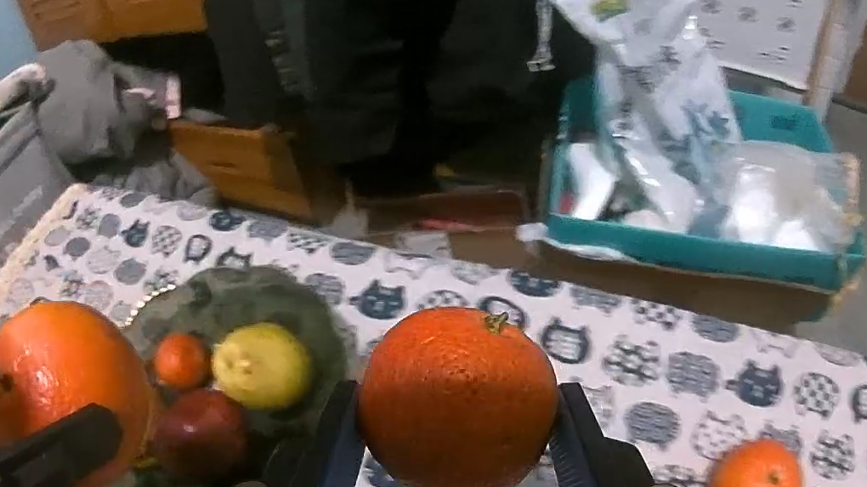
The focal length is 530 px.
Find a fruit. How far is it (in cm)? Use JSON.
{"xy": [457, 400], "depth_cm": 10.1}
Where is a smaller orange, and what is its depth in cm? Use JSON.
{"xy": [759, 481], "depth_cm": 25.8}
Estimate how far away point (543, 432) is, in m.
0.106
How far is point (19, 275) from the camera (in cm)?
47.1
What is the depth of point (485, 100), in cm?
62.7
